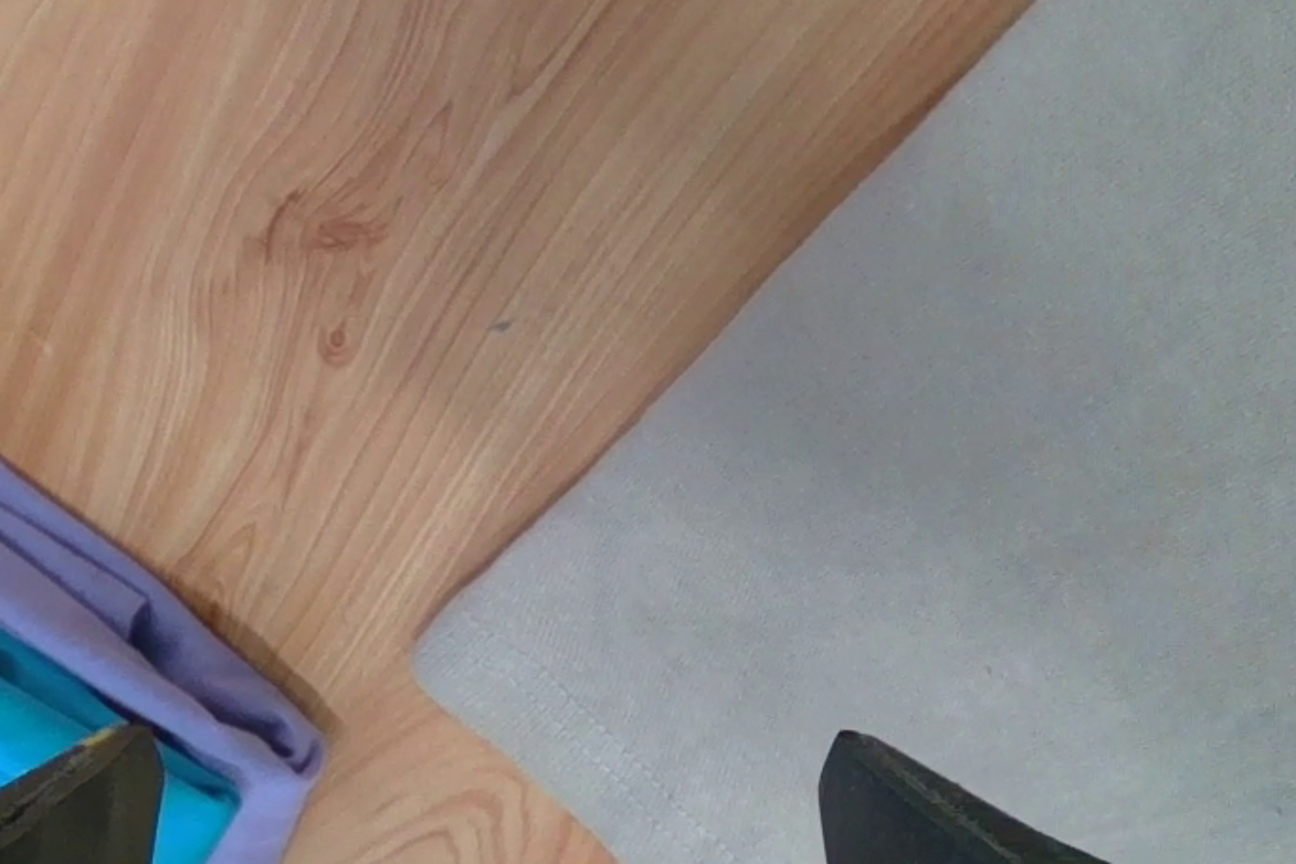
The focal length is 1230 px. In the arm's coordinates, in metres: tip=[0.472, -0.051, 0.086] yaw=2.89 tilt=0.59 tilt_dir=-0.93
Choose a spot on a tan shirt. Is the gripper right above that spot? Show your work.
Tan shirt: at (1198, 491)
Spot straight below the gripper: (693, 538)
Gap right in the picture ≈ 0.071 m
Gap up in the picture ≈ 0.022 m
Picture right, in the arm's axes = (cos(yaw), sin(yaw)) = (cos(2.89), sin(2.89)) = (-0.969, 0.249)
Picture up, in the arm's axes = (-sin(yaw), cos(yaw)) = (-0.249, -0.969)
Move = gap right * picture right + gap up * picture up = 0.071 * (-0.969, 0.249) + 0.022 * (-0.249, -0.969) = (-0.074, -0.004) m
New position = tip + move = (0.472, -0.051) + (-0.074, -0.004) = (0.398, -0.055) m
Length of the move = sqrt((-0.074)^2 + (-0.004)^2) = 0.074 m
Lined up (within 0.02 m)? 0.074 >= 0.02, so no
